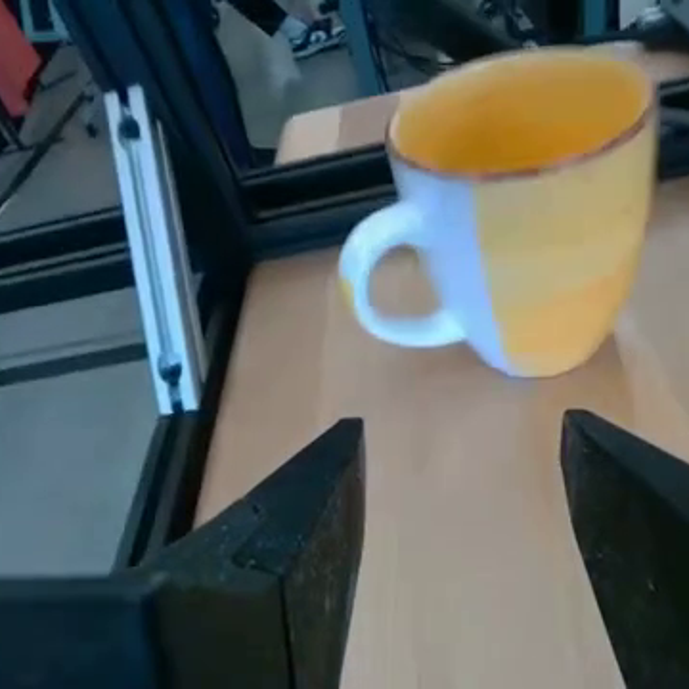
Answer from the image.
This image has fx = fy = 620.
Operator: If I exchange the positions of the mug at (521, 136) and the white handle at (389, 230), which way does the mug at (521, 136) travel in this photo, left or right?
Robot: left
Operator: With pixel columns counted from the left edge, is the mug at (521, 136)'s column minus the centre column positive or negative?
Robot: positive
